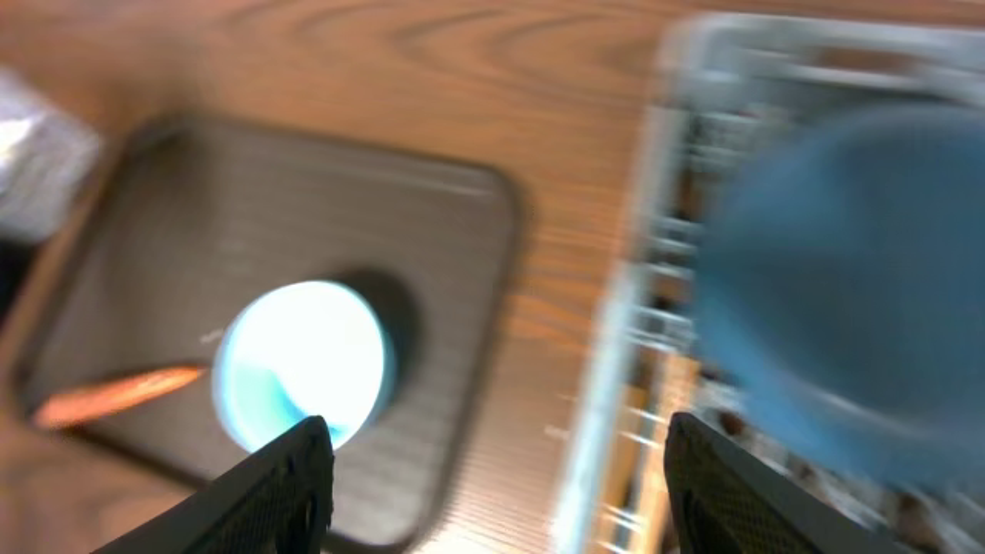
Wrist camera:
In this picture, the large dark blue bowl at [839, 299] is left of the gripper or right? right
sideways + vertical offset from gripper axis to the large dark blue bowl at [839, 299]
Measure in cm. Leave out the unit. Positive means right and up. 16.4, -3.6
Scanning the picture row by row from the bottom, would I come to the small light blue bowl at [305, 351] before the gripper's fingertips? no
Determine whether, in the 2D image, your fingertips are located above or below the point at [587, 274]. below
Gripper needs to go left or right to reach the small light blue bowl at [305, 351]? left
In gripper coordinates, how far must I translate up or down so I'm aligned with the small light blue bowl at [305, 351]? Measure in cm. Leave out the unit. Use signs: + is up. -13.9
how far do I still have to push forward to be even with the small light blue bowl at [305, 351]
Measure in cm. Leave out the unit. 24.7
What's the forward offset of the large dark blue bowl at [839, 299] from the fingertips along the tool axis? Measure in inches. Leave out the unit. 5.4
